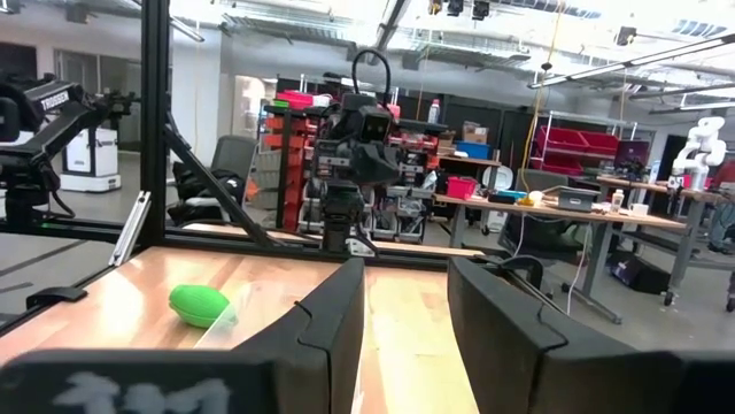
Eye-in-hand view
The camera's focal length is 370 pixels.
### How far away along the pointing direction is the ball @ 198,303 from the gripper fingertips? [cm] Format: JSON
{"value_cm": 28.7}

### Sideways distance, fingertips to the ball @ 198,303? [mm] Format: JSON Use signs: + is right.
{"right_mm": -222}

